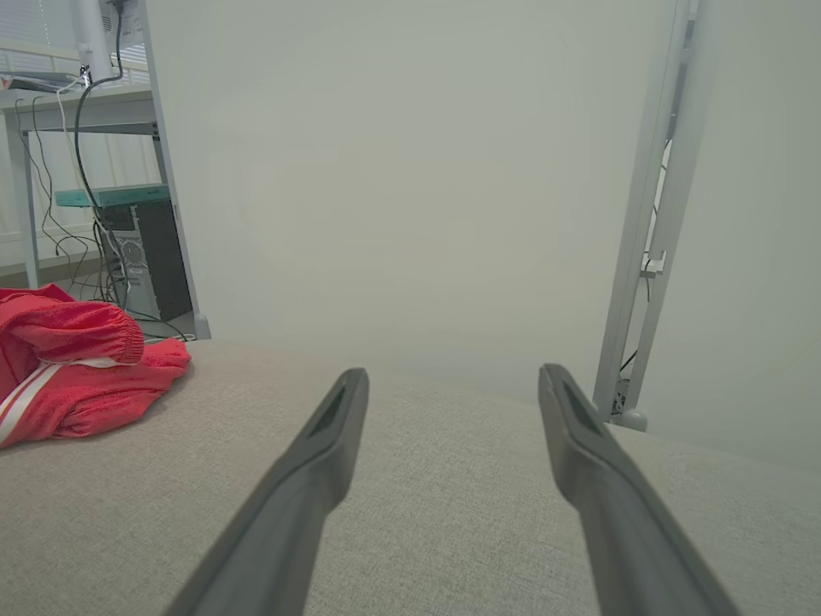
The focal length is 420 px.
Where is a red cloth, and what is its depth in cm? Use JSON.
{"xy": [24, 328], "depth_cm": 32.4}
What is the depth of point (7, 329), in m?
0.321
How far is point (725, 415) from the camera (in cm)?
62.2
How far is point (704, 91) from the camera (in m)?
0.513
